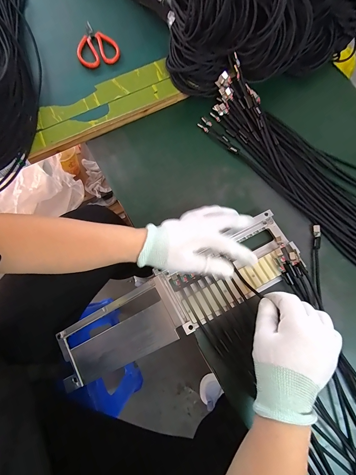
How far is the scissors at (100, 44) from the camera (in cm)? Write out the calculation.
Edge pixels: (82, 37), (117, 62)
Actual span across the line of sight: about 8.1 cm
Span in the image = sqrt((117 - 82)^2 + (62 - 37)^2) = 43 px
Focal length: about 240 px
Distance from the camera = focal length * actual span / span in the image = 240 * 8.1 / 43 = 45.2 cm
